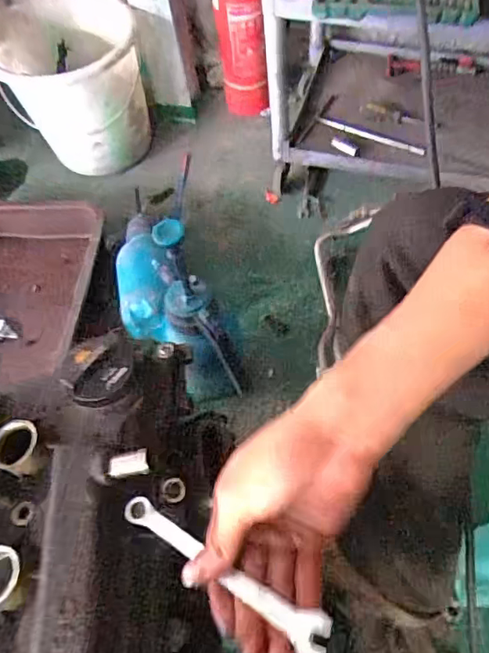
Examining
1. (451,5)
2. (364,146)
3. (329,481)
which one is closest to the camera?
(329,481)

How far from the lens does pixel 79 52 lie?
52.13 inches

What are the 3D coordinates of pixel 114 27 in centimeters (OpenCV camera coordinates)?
(-29.0, -67.9, 124.3)

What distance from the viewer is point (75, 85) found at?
113.4 cm

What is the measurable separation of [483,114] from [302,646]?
132.9 cm

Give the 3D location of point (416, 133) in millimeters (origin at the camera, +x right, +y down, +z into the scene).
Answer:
(414, -460, 1234)

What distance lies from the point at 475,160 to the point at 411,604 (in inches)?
37.80

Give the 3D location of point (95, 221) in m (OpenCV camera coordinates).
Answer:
(-0.324, -0.231, 1.202)

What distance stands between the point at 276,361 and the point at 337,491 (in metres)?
0.748

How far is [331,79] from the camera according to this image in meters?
1.340

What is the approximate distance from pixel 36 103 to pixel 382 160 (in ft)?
2.509

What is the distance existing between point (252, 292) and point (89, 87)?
540mm

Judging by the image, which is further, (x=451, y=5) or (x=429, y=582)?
(x=451, y=5)

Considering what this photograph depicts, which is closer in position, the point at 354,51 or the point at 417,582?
the point at 417,582

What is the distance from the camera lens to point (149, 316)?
3.325 ft

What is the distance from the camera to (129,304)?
1.021 m

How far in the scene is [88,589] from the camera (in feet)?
1.061

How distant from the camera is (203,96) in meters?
1.436

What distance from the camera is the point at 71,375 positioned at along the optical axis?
14.99 inches

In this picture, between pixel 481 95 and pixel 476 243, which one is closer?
pixel 476 243

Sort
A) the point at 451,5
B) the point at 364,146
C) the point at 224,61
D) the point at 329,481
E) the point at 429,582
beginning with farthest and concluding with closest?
the point at 224,61 > the point at 364,146 > the point at 451,5 > the point at 429,582 > the point at 329,481

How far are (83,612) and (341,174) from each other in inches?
43.17

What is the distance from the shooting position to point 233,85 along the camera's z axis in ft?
4.500
